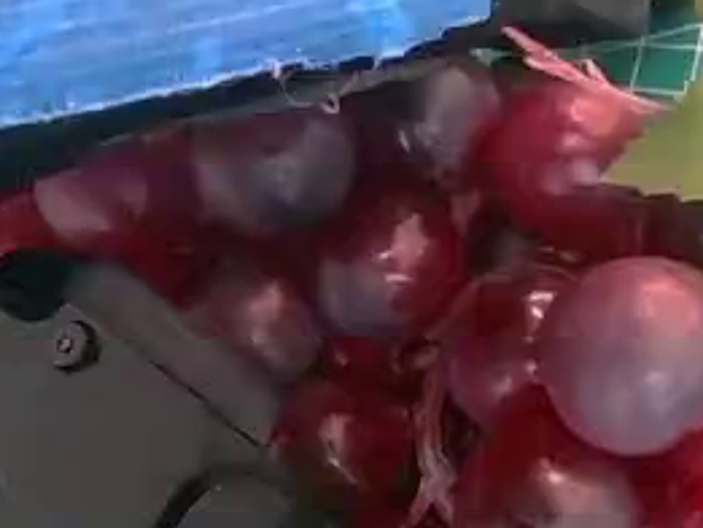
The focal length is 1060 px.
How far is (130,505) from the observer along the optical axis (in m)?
0.09

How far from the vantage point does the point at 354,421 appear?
0.11 meters

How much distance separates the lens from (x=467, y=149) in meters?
0.11

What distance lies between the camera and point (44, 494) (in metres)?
0.08

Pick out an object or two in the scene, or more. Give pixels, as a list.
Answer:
- grapes [566,389]
